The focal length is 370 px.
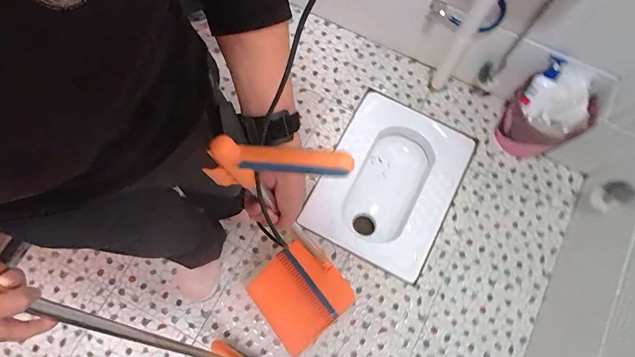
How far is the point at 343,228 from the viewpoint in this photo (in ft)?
4.017

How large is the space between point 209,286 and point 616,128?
1.220m

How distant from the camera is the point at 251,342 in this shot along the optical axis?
3.648ft

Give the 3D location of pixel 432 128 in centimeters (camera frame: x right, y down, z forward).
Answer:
(40.0, -17.6, 129.8)

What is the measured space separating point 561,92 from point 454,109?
328 mm

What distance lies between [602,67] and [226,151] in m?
1.096

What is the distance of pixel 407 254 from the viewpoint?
1.188 m

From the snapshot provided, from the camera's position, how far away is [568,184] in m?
1.207

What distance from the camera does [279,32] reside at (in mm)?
382

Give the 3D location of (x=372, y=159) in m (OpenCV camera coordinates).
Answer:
(0.208, -0.070, 1.395)

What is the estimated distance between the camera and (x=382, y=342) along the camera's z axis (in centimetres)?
111.7

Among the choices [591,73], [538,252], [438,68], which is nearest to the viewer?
[591,73]

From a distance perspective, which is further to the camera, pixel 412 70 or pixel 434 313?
pixel 412 70

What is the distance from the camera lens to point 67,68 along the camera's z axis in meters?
0.332

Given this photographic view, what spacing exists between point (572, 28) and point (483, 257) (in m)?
0.681

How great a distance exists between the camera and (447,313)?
3.692 ft

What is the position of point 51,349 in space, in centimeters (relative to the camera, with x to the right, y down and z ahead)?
(-77.7, 49.8, 108.5)

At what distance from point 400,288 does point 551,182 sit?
24.29 inches

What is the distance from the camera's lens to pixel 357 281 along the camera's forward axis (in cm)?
116.2

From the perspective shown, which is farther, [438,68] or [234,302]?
[438,68]

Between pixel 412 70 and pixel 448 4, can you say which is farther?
pixel 412 70

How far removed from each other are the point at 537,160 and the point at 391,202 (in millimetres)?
503

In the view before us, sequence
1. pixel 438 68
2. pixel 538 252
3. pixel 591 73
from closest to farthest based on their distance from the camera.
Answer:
pixel 591 73, pixel 538 252, pixel 438 68
